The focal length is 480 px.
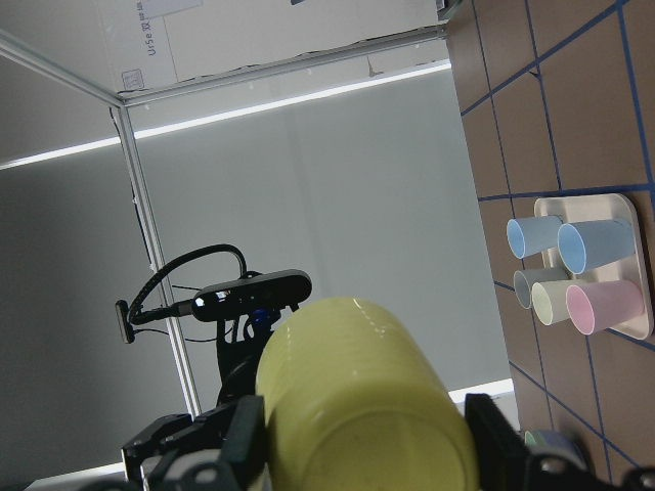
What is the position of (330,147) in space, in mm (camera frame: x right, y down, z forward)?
(2, -509, 2476)

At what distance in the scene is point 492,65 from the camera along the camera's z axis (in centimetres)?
103.7

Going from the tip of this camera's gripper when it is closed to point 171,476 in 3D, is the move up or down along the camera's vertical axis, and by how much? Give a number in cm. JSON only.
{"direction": "down", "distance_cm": 4.9}

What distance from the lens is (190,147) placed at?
8.216ft

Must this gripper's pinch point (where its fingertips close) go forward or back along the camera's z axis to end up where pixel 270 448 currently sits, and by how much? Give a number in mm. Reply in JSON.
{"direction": "back", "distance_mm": 27}

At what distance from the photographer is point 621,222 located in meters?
0.69

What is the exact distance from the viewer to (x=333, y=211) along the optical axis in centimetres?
251.2

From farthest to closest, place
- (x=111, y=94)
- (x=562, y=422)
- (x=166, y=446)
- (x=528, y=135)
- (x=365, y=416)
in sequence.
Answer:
(x=111, y=94) → (x=562, y=422) → (x=528, y=135) → (x=166, y=446) → (x=365, y=416)

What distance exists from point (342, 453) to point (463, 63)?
1266mm

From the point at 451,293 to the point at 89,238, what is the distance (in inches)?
77.01

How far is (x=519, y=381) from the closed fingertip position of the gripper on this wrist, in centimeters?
132.4

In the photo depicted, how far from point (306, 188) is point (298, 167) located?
0.12m

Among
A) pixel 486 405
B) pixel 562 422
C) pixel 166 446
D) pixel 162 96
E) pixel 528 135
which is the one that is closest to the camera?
pixel 486 405

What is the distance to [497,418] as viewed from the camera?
5.24 inches

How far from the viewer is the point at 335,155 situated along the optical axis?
2.48 meters

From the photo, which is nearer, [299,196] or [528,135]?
[528,135]

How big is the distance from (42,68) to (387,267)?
1883 mm

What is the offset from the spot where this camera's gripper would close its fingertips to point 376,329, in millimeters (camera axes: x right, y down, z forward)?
(4, -29, 0)

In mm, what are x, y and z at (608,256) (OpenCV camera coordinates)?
(393, 15, 670)

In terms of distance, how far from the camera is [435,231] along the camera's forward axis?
2506mm

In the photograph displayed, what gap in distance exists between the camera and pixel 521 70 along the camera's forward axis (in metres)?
0.91

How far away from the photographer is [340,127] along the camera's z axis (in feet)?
8.08

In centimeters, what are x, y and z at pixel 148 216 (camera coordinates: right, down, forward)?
(-51.7, -8.4, 136.2)

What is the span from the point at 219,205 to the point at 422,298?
118.9cm

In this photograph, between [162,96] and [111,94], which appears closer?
[111,94]

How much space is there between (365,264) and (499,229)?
1.36m

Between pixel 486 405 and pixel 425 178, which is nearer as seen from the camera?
pixel 486 405
